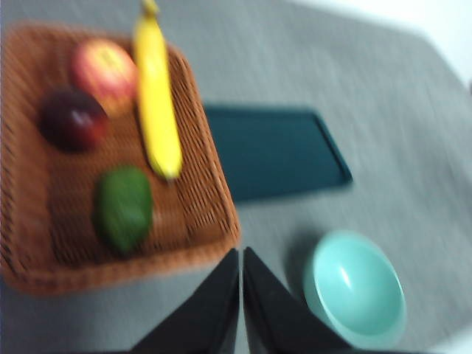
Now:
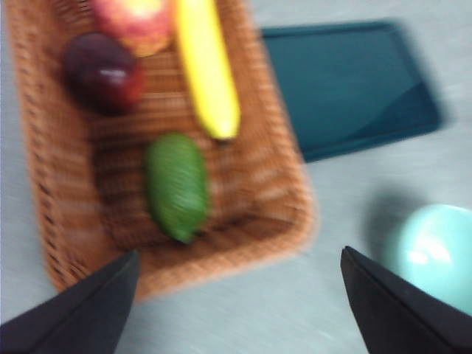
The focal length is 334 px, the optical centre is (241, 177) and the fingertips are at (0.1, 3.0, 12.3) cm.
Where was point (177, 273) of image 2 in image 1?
[116, 270]
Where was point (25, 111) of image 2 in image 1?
[2, 136]
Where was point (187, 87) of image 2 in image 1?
[142, 138]
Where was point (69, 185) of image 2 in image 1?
[28, 199]
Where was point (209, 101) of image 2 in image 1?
[159, 144]
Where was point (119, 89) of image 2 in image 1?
[85, 130]
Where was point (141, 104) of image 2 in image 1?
[102, 146]
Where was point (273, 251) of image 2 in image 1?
[202, 256]
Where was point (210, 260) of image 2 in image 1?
[148, 262]
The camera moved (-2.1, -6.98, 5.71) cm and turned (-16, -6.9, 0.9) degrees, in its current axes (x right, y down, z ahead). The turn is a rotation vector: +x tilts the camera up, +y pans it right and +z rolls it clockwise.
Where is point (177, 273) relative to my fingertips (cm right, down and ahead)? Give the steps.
In image 1: (116, 270)
Lens distortion: small
Without the rotation = (116, 270) rotated by (16, 6.9, -0.9) degrees = (165, 174)
Disparity in y = 174 − 273 = -99 px
Pixels from centre = 174 − 177 = -3 px
Depth = (focal length × move down − pixels from centre × move ahead) ÷ disparity = (334 × (-6.98) − (-3) × 5.71) ÷ (-99) = (-2331.32 − (-17.13)) ÷ (-99) = -2314.19 ÷ (-99) = 23.4 cm
Right of the camera = (x − centre x) × depth ÷ focal length = (177 − 241) × 23.4 ÷ 334 = -4.5 cm
Down from the camera = (y − centre y) × depth ÷ focal length = (273 − 177) × 23.4 ÷ 334 = 6.7 cm
Offset = (right, down, depth) − fingertips = (-4.5, 6.7, 23.4) − (0.1, 3.0, 12.3) = (-4.6, 3.7, 11.1) cm
Between the fingers? no
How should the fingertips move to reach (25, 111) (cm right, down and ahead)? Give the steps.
In image 1: (2, 136)
Lens distortion: small
Without the rotation = (2, 136) rotated by (16, 6.9, -0.9) degrees = (43, 46)
Disparity in y = 46 − 111 = -65 px
Pixels from centre = 46 − 177 = -131 px
Depth = (focal length × move down − pixels from centre × move ahead) ÷ disparity = (334 × (-6.98) − (-131) × 5.71) ÷ (-65) = (-2331.32 − (-748.01)) ÷ (-65) = -1583.31 ÷ (-65) = 24.4 cm
Right of the camera = (x − centre x) × depth ÷ focal length = (25 − 241) × 24.4 ÷ 334 = -15.8 cm
Down from the camera = (y − centre y) × depth ÷ focal length = (111 − 177) × 24.4 ÷ 334 = -4.8 cm
Offset = (right, down, depth) − fingertips = (-15.8, -4.8, 24.4) − (0.1, 3.0, 12.3) = (-15.9, -7.8, 12.1) cm
Between the fingers? no
